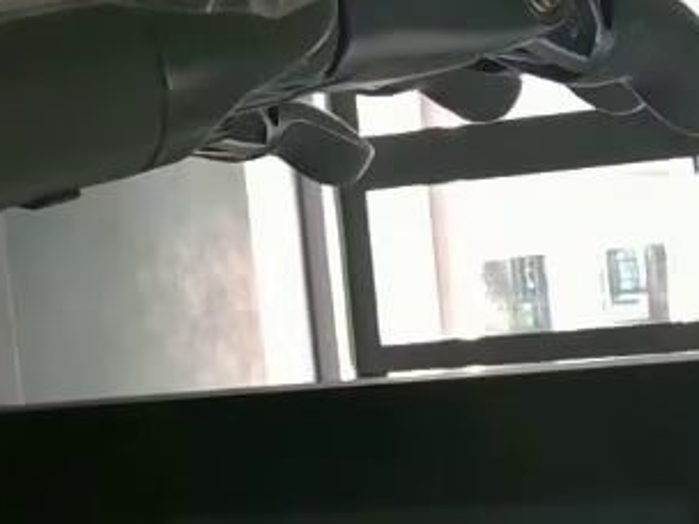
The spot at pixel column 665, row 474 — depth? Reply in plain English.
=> The depth of the spot at pixel column 665, row 474 is 310 mm.
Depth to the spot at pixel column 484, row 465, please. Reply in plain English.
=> The distance between the camera and the spot at pixel column 484, row 465 comes out to 330 mm.
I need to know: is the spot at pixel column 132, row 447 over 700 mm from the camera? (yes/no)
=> No
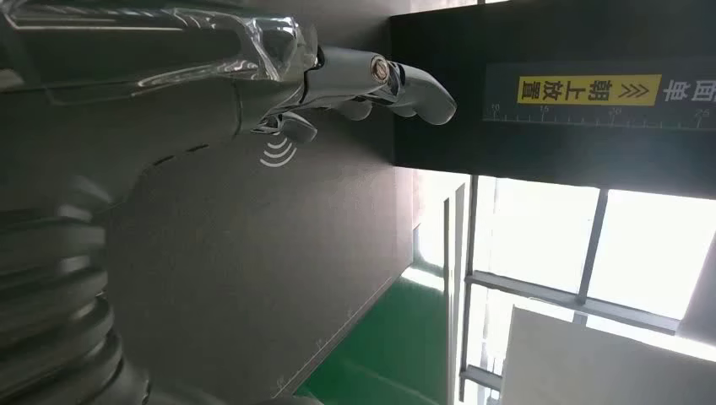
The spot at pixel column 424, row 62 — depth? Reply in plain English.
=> The depth of the spot at pixel column 424, row 62 is 311 mm.
